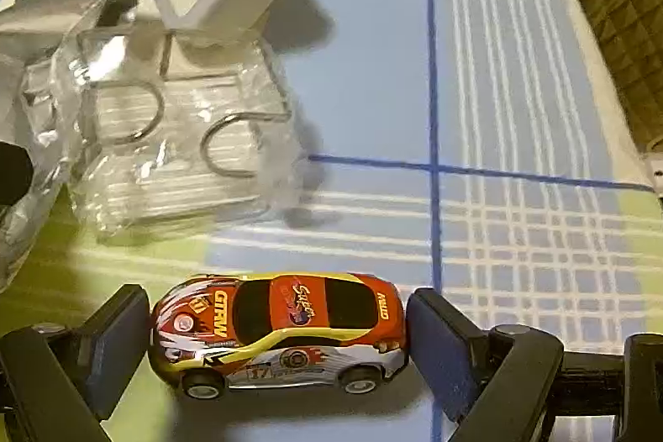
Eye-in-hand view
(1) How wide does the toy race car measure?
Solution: 1.0 inches
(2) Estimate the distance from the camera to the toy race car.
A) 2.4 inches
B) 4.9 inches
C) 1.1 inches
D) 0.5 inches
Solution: B) 4.9 inches
